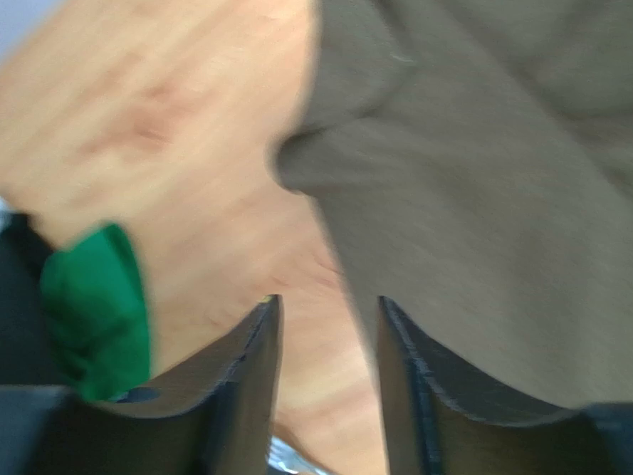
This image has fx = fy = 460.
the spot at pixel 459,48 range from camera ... 31.7 cm.
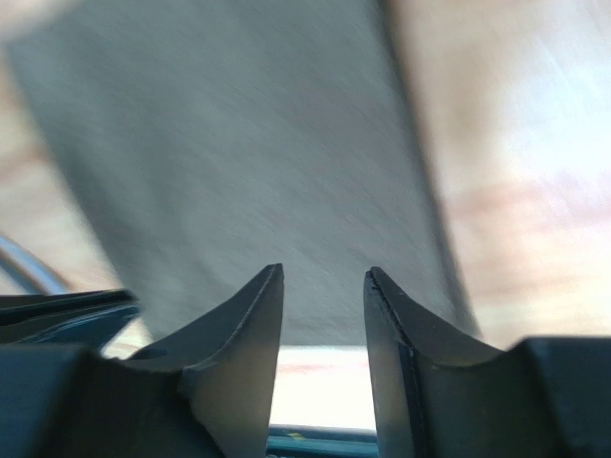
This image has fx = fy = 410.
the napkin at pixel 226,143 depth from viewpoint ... 23.3 cm.
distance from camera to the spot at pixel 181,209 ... 27.0 cm.
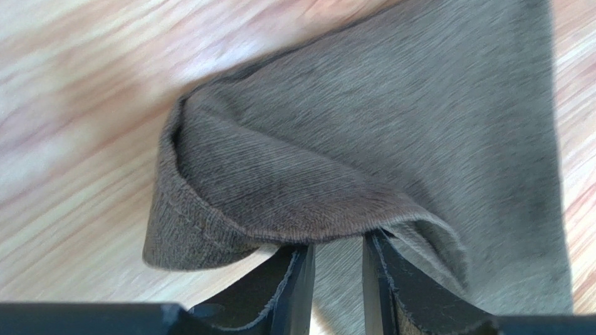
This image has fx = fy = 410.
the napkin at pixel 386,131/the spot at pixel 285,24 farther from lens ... The napkin at pixel 386,131.
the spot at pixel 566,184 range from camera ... 25.6 cm.
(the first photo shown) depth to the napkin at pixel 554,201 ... 30.0 cm.
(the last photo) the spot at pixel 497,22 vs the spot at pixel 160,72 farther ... The spot at pixel 497,22.
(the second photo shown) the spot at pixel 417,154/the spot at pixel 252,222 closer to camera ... The spot at pixel 417,154.
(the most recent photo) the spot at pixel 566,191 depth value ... 25.9 cm.
